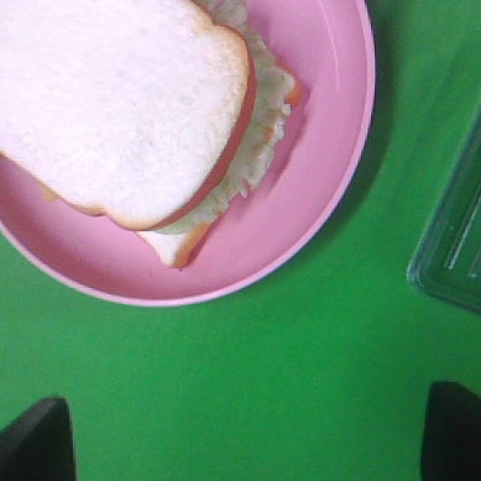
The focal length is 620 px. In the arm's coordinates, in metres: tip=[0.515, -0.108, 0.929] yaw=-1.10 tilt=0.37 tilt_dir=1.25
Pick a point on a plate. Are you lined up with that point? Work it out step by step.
Plate: at (320, 37)
Spot straight below the gripper: (329, 301)
Gap right in the picture: about -0.008 m
Gap up in the picture: about 0.125 m
Picture right, in the arm's axes = (cos(yaw), sin(yaw)) = (cos(-1.10), sin(-1.10)) = (0.454, -0.891)
Picture up, in the arm's axes = (-sin(yaw), cos(yaw)) = (0.891, 0.454)
Move = gap right * picture right + gap up * picture up = -0.008 * (0.454, -0.891) + 0.125 * (0.891, 0.454) = (0.108, 0.064) m
New position = tip + move = (0.515, -0.108) + (0.108, 0.064) = (0.623, -0.044) m
Distance to move = sqrt(0.108^2 + 0.064^2) = 0.126 m
Lined up (within 0.02 m)? 0.126 >= 0.02, so no
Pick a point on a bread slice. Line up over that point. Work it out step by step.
Bread slice: at (120, 99)
Spot straight below the gripper: (329, 301)
Gap right in the picture: about -0.087 m
Gap up in the picture: about 0.091 m
Picture right, in the arm's axes = (cos(yaw), sin(yaw)) = (cos(-1.10), sin(-1.10)) = (0.454, -0.891)
Picture up, in the arm's axes = (-sin(yaw), cos(yaw)) = (0.891, 0.454)
Move = gap right * picture right + gap up * picture up = -0.087 * (0.454, -0.891) + 0.091 * (0.891, 0.454) = (0.042, 0.119) m
New position = tip + move = (0.515, -0.108) + (0.042, 0.119) = (0.557, 0.011) m
Distance to move = sqrt(0.042^2 + 0.119^2) = 0.126 m
Lined up before the move (within 0.02 m)? 0.126 >= 0.02, so no
